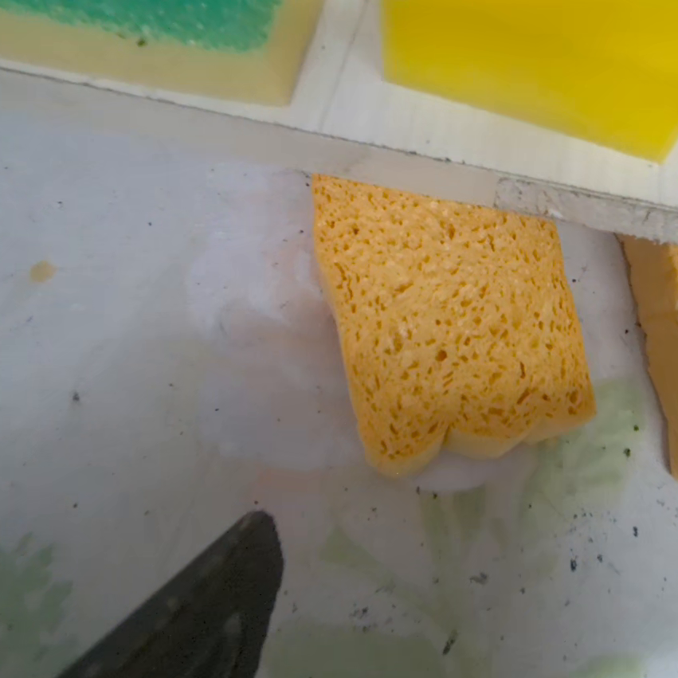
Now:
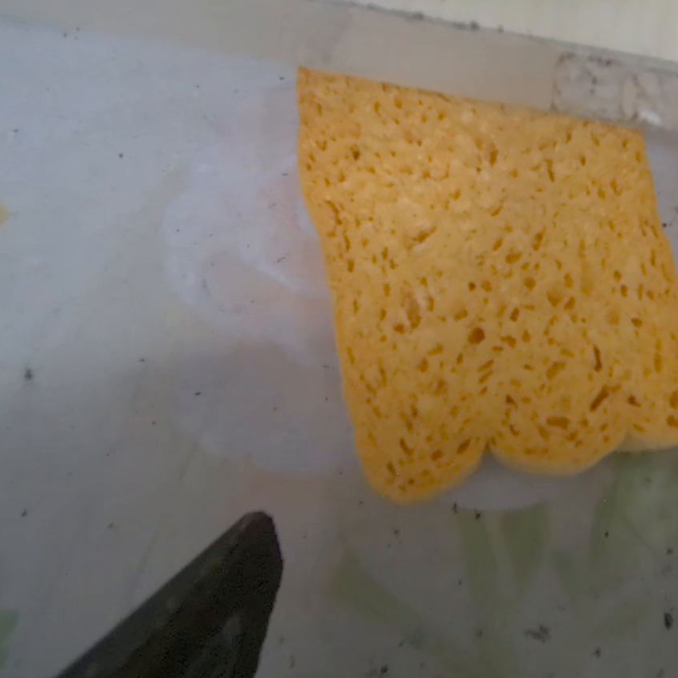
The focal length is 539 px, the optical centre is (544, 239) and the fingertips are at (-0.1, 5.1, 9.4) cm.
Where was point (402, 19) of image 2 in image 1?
[403, 154]
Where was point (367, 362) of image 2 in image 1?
[366, 374]
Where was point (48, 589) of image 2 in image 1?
[96, 564]
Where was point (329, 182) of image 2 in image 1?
[337, 250]
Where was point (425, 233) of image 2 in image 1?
[405, 286]
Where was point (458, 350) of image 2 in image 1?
[429, 365]
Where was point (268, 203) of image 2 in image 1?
[271, 262]
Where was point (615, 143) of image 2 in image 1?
[536, 224]
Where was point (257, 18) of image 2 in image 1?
[306, 148]
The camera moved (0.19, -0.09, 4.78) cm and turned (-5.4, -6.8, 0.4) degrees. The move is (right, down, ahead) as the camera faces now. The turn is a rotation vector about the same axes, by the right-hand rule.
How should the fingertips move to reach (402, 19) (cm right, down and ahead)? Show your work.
In image 1: (403, 154)
Lens distortion: small
With the camera's turn undone = (403, 154) rotated by (5.4, 6.8, -0.4) degrees = (467, 104)
Disparity in y = 104 - 19 = 85 px
Pixels from centre = 104 - 239 = -135 px
Depth = (focal length · move down - pixels from centre · move ahead) / disparity = (539 · (-0.09) - (-135) · 4.78) / 85 = (-48.51 - (-645.3)) / 85 = 596.79 / 85 = 7.0 cm
Right of the camera ≈ -1.8 cm
Down from the camera ≈ -2.7 cm
From the fingertips = (right, down, depth) - fingertips = (-1.8, -2.7, 7.0) - (-0.1, 5.1, 9.4) = (-1.7, -7.8, -2.4) cm
Would closing now pinch that exact spot? no
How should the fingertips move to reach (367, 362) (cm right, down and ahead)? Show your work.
In image 1: (366, 374)
Lens distortion: small
With the camera's turn undone = (366, 374) rotated by (5.4, 6.8, -0.4) degrees = (438, 319)
Disparity in x = 438 - 367 = 71 px
Pixels from centre = 438 - 544 = -106 px
Depth = (focal length · move right - pixels from centre · move ahead) / disparity = (539 · 0.19 - (-106) · 4.78) / 71 = (102.41 - (-506.68)) / 71 = 609.09 / 71 = 8.6 cm
Right of the camera ≈ -2.8 cm
Down from the camera ≈ 1.8 cm
From the fingertips = (right, down, depth) - fingertips = (-2.8, 1.8, 8.6) - (-0.1, 5.1, 9.4) = (-2.7, -3.3, -0.8) cm
Would closing now pinch that exact spot? no
